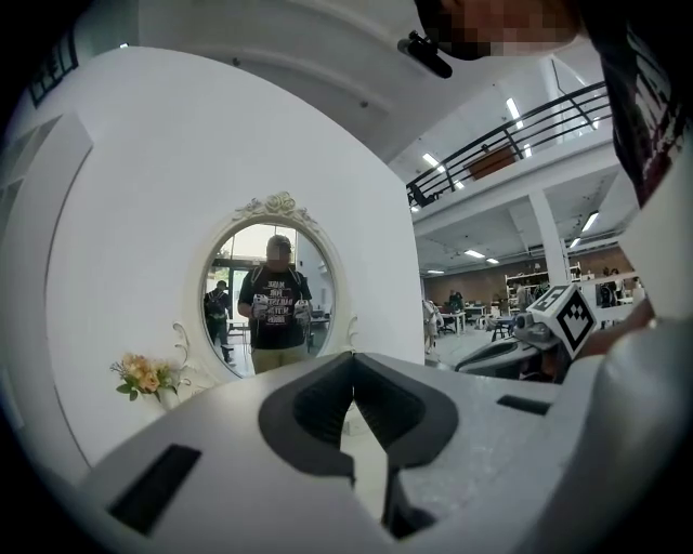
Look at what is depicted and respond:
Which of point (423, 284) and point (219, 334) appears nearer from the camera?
point (219, 334)

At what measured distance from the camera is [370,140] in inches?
148.56

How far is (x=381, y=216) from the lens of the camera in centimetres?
81.9

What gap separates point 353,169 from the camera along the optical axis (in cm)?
77.0

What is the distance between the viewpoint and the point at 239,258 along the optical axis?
466 millimetres

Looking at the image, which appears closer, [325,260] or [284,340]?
[284,340]

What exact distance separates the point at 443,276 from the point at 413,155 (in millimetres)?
4291

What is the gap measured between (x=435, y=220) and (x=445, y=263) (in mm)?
2984

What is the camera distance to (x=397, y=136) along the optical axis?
11.207 ft

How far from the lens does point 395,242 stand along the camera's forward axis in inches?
33.33

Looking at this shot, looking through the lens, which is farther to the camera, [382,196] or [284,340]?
[382,196]

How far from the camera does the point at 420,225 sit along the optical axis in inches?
125.01

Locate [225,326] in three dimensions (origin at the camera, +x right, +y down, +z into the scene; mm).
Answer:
(-380, 159, 422)

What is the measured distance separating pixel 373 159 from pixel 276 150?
0.608 metres

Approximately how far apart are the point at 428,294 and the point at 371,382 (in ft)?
20.183

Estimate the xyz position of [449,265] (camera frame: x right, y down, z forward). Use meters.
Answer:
(3.667, -0.337, 5.372)

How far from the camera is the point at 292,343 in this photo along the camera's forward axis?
0.527 meters

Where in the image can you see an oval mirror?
(271, 287)
